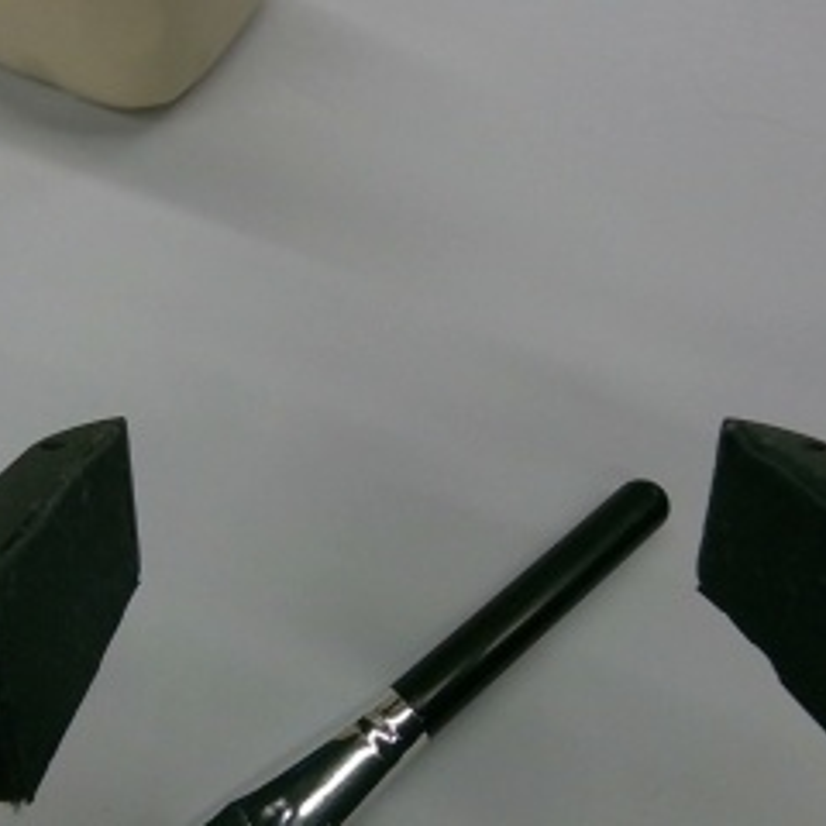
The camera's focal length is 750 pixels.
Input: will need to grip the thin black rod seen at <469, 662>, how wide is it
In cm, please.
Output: 1.1 cm
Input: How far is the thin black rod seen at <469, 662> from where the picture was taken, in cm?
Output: 14.1 cm
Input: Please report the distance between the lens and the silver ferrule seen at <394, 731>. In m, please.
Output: 0.134 m
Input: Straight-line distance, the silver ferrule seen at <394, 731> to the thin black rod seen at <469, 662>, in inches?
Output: 0.7 in
